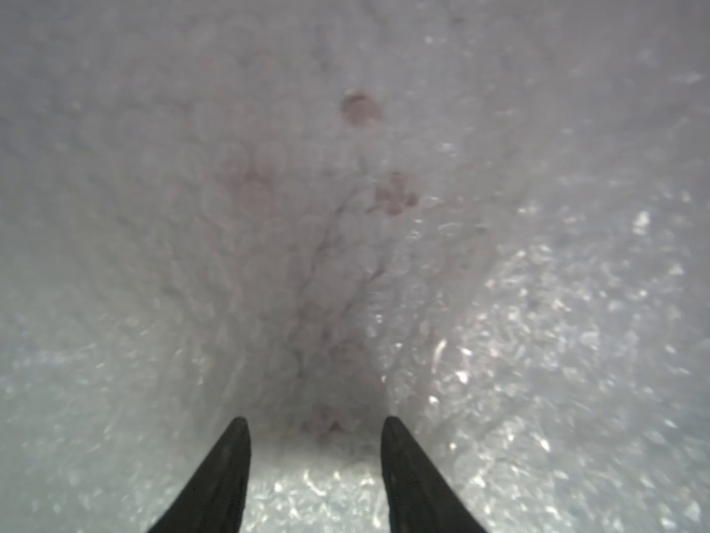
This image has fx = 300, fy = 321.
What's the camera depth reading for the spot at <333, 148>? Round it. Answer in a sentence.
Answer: The spot at <333, 148> lies at roughly 0.09 metres from the camera.
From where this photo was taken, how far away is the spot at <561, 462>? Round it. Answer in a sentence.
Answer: The camera is separated from the spot at <561, 462> by 0.10 metres.
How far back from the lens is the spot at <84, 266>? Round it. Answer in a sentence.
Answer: Along the camera's viewing axis, the spot at <84, 266> is 0.09 metres out.
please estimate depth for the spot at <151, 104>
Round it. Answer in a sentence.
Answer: In this image, the depth of the spot at <151, 104> is roughly 0.09 metres.
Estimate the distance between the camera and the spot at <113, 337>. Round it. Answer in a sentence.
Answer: The distance from the camera to the spot at <113, 337> is 0.09 metres.
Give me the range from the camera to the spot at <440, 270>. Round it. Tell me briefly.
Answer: The spot at <440, 270> sits 0.09 metres from the camera.
